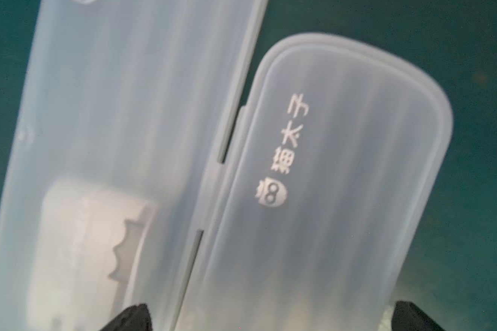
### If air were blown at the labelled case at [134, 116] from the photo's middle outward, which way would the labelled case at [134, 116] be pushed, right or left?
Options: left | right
left

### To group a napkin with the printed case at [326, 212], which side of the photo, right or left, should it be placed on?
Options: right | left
right

